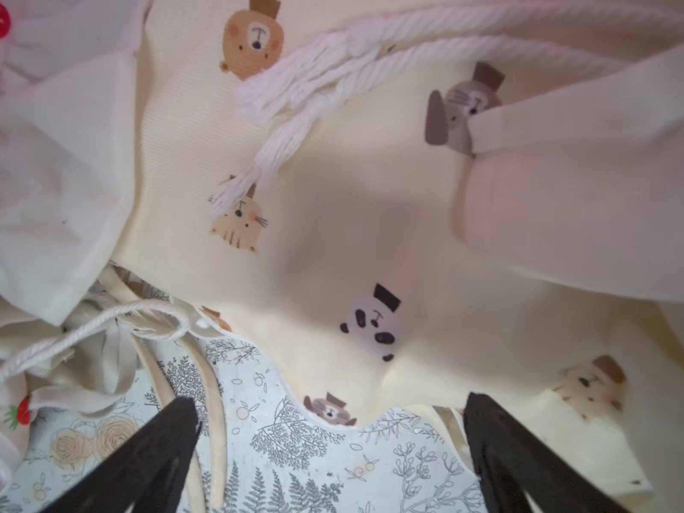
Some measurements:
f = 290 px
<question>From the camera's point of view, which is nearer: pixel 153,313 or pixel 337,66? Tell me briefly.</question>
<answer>Pixel 337,66.</answer>
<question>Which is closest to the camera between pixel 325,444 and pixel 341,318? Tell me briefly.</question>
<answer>It looks like pixel 341,318 is nearer.</answer>
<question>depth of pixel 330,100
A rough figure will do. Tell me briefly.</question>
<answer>Close to 12 cm.</answer>
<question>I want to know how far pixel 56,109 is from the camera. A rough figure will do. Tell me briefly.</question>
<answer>13 cm.</answer>
